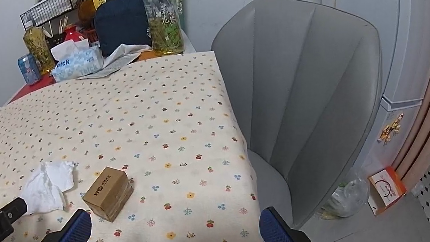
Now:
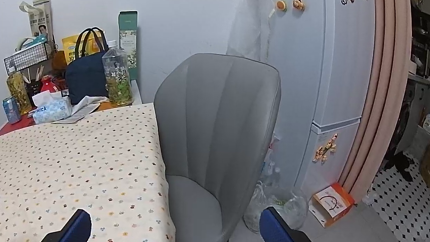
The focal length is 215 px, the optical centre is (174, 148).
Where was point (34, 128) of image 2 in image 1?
[54, 87]
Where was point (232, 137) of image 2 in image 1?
[317, 104]
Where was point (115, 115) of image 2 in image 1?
[163, 65]
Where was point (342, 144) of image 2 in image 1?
[404, 126]
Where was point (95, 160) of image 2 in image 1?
[138, 130]
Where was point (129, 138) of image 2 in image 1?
[189, 96]
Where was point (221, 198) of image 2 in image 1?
[294, 181]
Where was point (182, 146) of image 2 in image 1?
[245, 110]
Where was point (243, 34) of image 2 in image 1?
out of view
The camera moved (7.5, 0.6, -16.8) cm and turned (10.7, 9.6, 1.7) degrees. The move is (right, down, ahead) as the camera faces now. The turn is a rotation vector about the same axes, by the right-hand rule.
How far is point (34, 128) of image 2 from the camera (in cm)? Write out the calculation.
Same point in image 1: (54, 87)
Lens distortion: too large to triangulate
Depth ≈ 63.5 cm
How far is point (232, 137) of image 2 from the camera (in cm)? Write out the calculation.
Same point in image 1: (317, 104)
Lens distortion: too large to triangulate
Depth ≈ 61.9 cm
